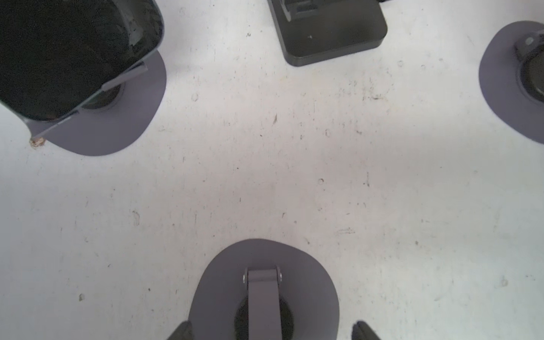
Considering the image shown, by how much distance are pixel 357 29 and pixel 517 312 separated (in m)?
0.194

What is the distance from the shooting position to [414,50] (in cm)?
19.0

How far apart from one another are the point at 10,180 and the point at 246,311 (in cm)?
15.9

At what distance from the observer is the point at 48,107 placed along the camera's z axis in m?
0.109

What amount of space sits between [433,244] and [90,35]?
0.204 metres

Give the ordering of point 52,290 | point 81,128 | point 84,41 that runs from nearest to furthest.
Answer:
point 84,41, point 52,290, point 81,128

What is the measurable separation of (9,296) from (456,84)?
305mm

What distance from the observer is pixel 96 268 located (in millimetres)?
139

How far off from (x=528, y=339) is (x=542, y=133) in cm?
12.7

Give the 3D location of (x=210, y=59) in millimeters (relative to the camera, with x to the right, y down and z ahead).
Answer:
(-41, -69, 178)

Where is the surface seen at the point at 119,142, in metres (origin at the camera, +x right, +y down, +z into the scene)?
(-0.095, -0.015, 0.158)

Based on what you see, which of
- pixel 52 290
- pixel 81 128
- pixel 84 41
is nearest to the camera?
pixel 84 41

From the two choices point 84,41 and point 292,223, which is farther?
point 292,223

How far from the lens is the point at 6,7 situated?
0.296 feet

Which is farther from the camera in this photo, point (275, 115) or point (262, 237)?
point (275, 115)

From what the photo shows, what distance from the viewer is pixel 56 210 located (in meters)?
0.146

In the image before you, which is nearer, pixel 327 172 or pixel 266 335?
pixel 266 335

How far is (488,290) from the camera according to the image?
0.151 metres

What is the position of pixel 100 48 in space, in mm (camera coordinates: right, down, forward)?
(-74, -48, 112)

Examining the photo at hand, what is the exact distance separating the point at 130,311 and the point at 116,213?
0.053 metres

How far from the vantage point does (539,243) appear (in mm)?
160

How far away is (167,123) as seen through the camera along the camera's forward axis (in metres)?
0.164

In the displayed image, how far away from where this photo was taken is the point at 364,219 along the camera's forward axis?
157 mm
